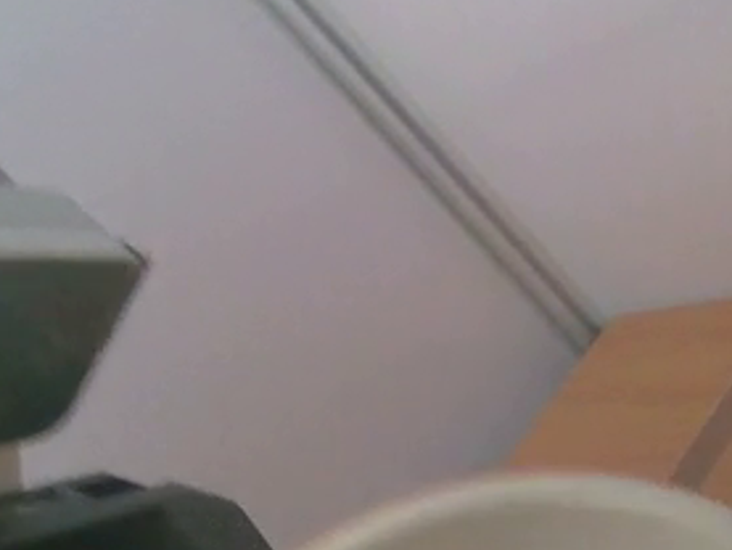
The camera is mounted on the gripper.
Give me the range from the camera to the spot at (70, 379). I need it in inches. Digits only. 7.9
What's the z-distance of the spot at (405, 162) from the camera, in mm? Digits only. 817
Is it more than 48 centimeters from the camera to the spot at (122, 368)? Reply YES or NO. YES
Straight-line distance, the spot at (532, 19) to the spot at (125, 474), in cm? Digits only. 40.0
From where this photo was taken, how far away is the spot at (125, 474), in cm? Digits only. 71.8
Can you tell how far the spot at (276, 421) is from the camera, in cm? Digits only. 75.9
